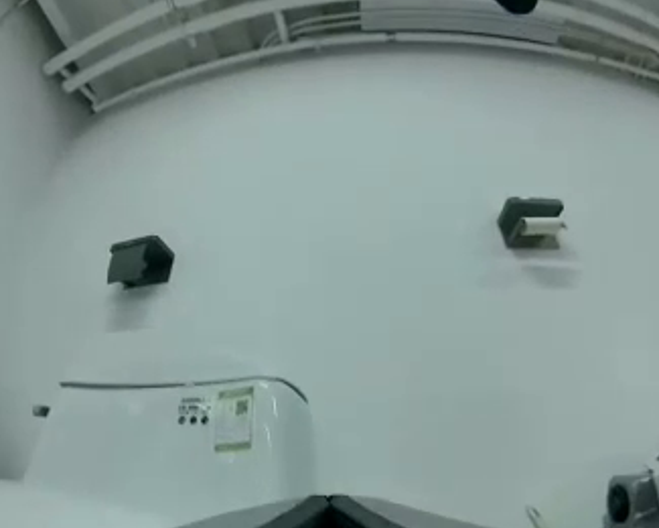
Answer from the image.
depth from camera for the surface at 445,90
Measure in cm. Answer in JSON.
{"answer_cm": 134.6}

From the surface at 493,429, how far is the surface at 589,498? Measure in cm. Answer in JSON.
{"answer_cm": 28.1}

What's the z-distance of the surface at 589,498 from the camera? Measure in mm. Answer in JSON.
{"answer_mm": 405}

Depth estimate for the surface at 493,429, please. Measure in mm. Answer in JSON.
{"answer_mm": 528}

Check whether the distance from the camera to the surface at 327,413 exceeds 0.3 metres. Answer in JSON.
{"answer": true}

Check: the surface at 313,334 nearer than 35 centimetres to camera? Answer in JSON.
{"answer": false}

